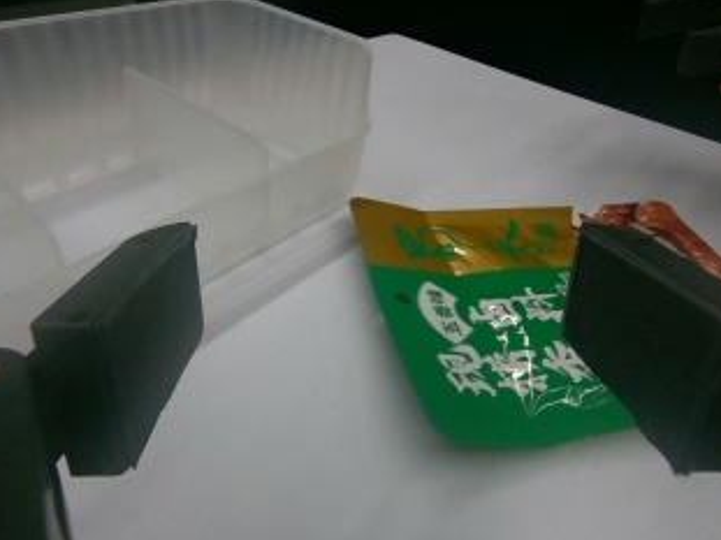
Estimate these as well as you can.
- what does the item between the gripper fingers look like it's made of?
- It looks like shiny, flexible plastic film.
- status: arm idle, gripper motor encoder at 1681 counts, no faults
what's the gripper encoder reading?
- 1681 counts
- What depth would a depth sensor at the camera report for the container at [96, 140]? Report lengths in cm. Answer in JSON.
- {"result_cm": 30}
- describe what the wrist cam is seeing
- Two dark gripper fingers are in front of a green and gold packet with Chinese writing, next to a translucent divided tub on a white surface.
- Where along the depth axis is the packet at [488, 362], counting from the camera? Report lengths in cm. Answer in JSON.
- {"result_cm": 22}
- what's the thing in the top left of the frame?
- It's a clear, open container with dividers inside.
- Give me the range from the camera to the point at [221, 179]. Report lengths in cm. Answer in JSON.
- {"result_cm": 27}
